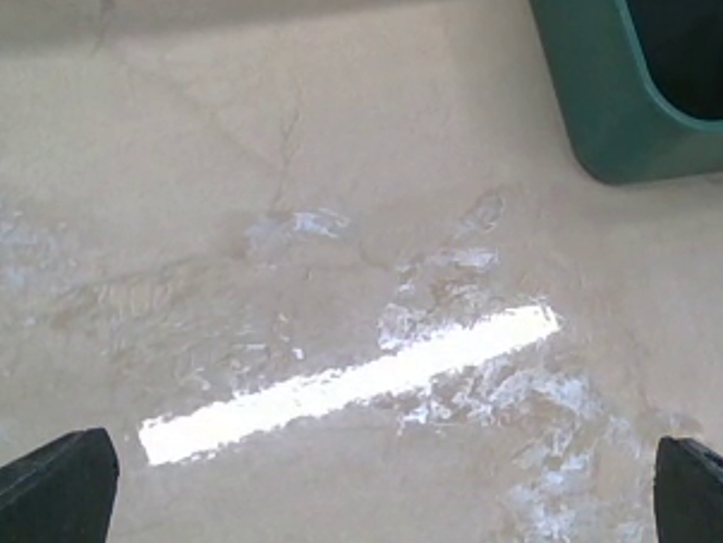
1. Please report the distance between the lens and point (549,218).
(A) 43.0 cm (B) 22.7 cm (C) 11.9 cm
A
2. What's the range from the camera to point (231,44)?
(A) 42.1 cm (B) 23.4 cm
A
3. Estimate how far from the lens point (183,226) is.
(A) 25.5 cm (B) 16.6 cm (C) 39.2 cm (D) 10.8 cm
C
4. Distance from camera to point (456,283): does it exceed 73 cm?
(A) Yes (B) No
B
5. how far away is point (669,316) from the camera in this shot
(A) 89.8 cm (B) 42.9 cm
B
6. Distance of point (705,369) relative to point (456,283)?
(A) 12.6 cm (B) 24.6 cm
A
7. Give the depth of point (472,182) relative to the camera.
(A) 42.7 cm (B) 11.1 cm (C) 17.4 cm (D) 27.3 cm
A
